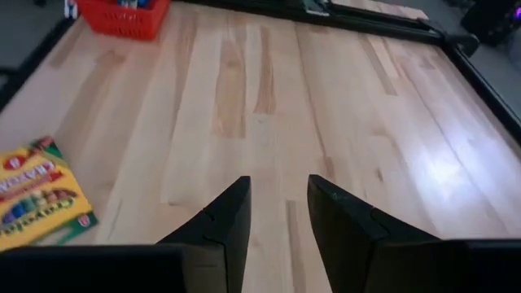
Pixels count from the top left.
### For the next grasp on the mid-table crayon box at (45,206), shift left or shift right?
left

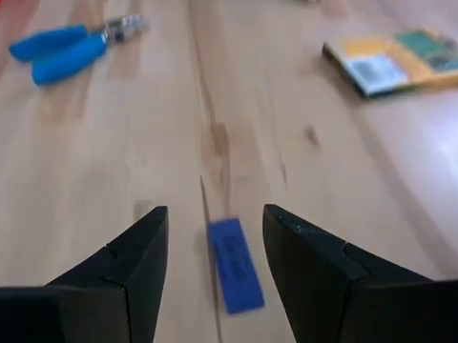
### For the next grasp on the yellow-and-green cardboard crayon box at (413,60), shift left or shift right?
right

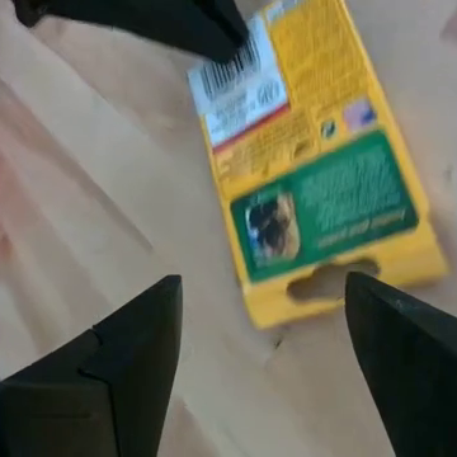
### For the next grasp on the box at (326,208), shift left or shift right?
right

